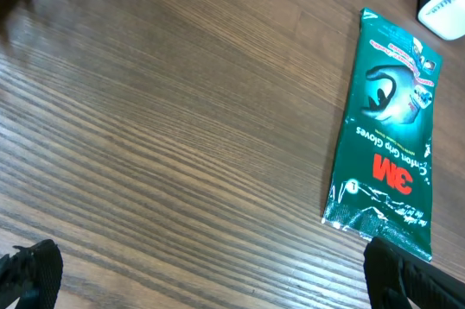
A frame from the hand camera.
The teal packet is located 26.6 cm from the end effector's fingertips.
